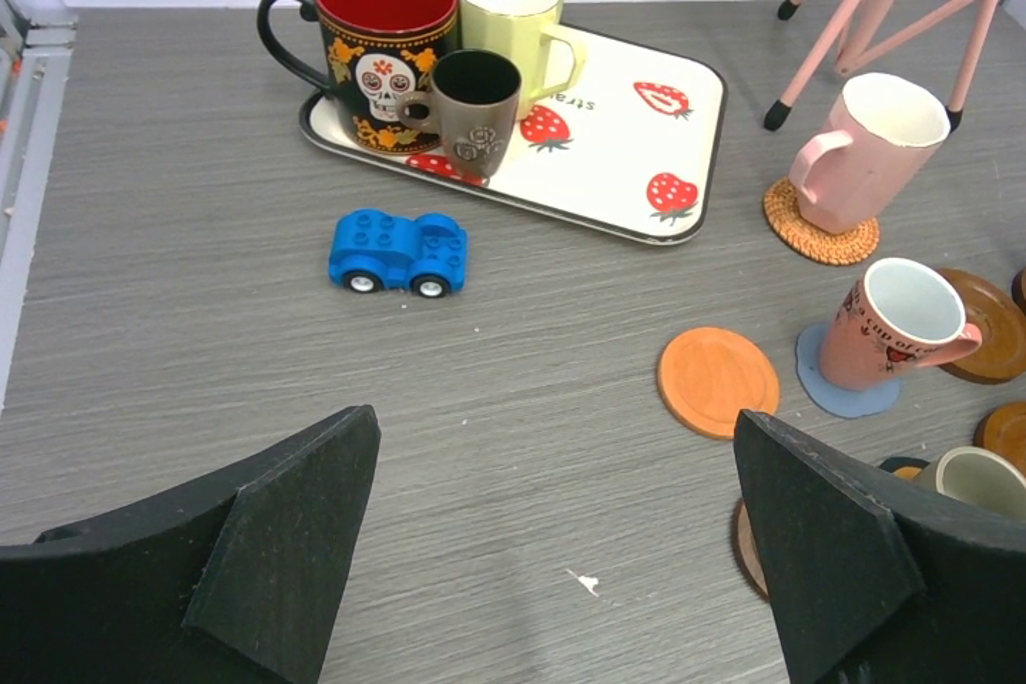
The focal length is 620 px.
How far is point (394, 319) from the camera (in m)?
0.438
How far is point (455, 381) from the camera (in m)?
0.420
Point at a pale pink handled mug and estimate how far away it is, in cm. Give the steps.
Pixel: (919, 321)
Opposite edges: (872, 263), (906, 371)
Apparent size = sqrt((906 - 872)^2 + (371 - 263)^2) = 113 px
True size: about 7.4 cm
Depth = focal length * true size / apparent size = 620 * 7.4 / 113 = 40.6 cm
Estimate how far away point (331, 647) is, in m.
0.326
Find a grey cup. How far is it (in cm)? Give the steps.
Pixel: (488, 89)
Opposite edges: (431, 70), (510, 139)
Apparent size = sqrt((510 - 431)^2 + (139 - 70)^2) = 105 px
True size: about 7.5 cm
Depth = focal length * true size / apparent size = 620 * 7.5 / 105 = 44.3 cm
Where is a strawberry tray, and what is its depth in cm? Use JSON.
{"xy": [609, 160], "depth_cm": 55.6}
